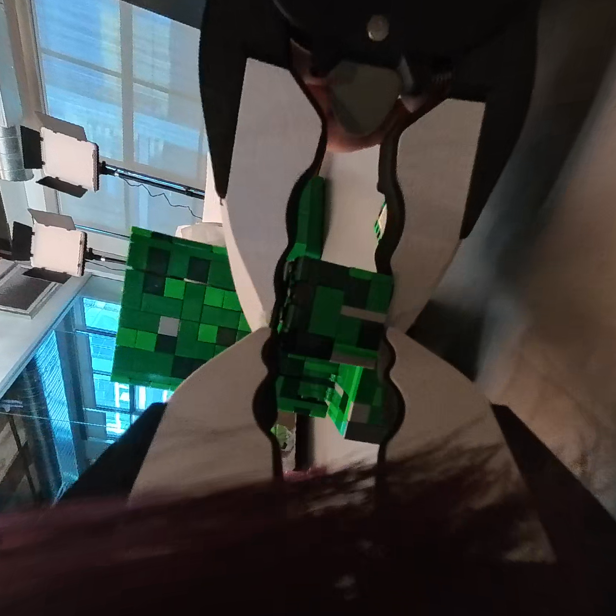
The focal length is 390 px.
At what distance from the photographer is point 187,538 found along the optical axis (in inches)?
2.38

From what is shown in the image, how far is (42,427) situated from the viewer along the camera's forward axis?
4580 millimetres

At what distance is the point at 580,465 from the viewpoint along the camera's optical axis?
0.101m

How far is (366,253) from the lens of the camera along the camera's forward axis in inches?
13.98

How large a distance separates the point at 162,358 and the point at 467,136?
14.3 centimetres

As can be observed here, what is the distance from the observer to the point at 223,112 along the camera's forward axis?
0.132 m

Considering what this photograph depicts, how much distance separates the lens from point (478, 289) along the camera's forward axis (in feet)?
0.565

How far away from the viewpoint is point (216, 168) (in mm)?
136

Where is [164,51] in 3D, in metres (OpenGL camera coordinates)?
(-1.211, 2.125, -3.744)

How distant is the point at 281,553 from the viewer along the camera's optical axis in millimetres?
58

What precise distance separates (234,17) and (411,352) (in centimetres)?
10.9

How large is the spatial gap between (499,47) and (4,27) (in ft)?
12.989

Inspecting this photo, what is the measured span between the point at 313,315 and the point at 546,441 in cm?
8.4

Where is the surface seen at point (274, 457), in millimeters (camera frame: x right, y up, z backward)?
(-7, -31, -76)

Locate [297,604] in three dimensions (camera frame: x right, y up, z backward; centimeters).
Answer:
(-0.2, -4.2, -5.0)

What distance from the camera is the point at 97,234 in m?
4.469
